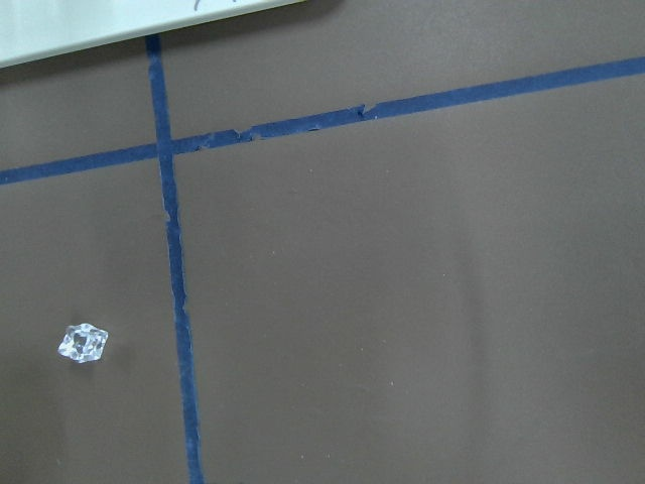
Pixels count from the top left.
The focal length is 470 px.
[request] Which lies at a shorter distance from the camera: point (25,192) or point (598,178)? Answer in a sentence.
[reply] In the depth comparison of point (25,192) and point (598,178), the closer one is point (598,178).
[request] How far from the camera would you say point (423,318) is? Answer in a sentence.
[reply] Looking through the camera, point (423,318) is about 27.6 centimetres away.
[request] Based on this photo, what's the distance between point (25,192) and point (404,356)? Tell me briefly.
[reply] Straight-line distance, point (25,192) to point (404,356): 27.1 centimetres.
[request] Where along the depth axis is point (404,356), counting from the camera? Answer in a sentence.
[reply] The camera sees point (404,356) at a depth of 27.5 centimetres.
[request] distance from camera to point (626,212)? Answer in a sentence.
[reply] Point (626,212) sits 26.7 centimetres from the camera.
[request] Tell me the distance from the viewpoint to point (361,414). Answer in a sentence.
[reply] The depth of point (361,414) is 27.5 centimetres.
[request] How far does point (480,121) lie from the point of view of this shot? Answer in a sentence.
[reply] The camera sees point (480,121) at a depth of 28.1 centimetres.
